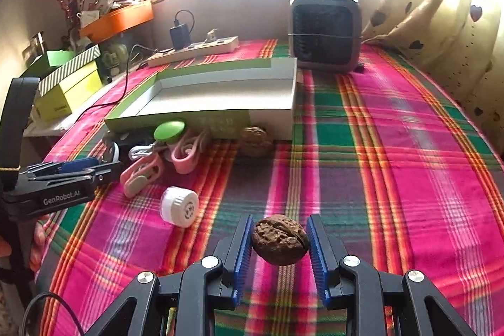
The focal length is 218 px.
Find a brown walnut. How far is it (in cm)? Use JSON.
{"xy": [281, 239], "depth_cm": 9.6}
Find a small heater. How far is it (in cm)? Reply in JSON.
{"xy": [325, 33], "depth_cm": 27.9}
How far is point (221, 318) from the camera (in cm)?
10.0
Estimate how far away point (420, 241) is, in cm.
12.2
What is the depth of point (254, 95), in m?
0.28
